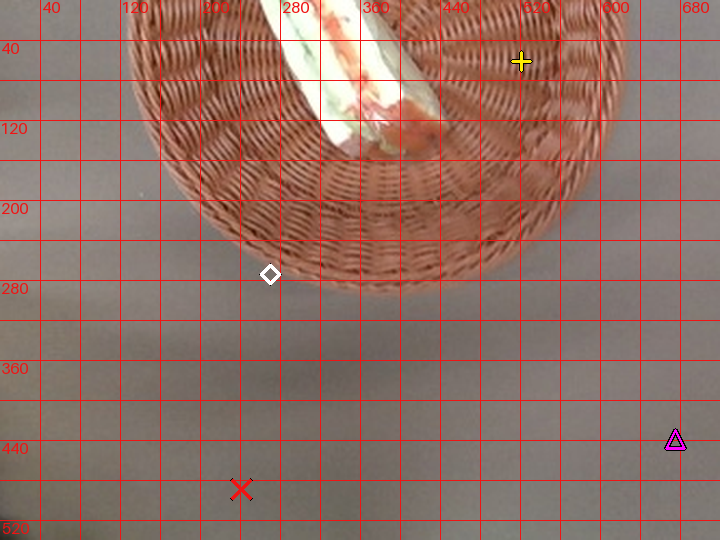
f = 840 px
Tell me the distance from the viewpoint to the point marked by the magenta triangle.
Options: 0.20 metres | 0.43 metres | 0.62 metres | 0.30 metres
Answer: 0.62 metres
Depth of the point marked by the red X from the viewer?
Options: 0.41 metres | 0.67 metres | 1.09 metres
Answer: 0.67 metres
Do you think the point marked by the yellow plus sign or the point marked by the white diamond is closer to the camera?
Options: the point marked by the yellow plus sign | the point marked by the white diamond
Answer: the point marked by the yellow plus sign
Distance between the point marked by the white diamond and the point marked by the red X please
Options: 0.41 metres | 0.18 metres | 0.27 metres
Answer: 0.18 metres
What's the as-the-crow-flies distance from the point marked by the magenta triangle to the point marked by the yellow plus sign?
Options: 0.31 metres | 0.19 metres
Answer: 0.31 metres
